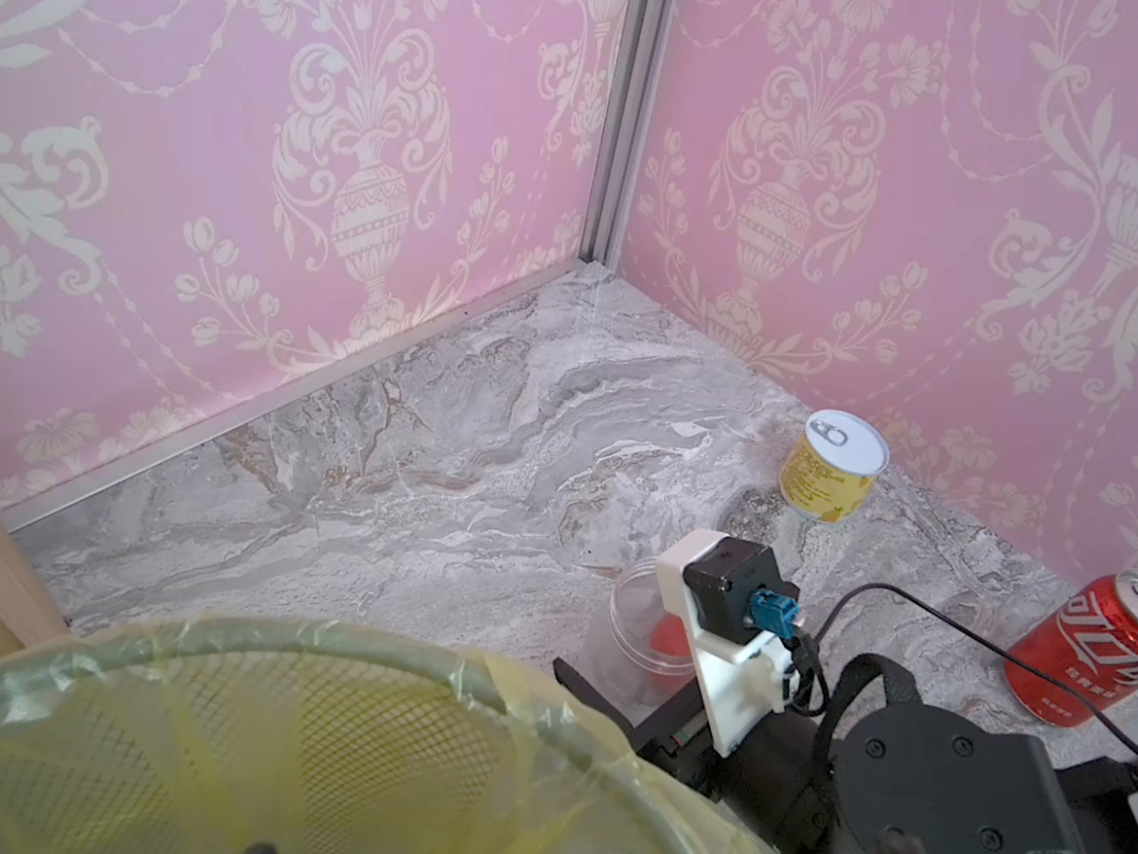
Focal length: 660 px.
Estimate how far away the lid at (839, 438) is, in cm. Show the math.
True size ≈ 7.5 cm
Edges: (807, 422), (888, 462)
Size in the image = √((888 - 807)² + (462 - 422)²) = 90 px
Distance from the camera = focal length × true size / size in the image = 660 × 7.5 / 90 = 55.0 cm
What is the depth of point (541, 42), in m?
0.604
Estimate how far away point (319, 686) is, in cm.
15.8
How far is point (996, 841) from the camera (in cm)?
20.3
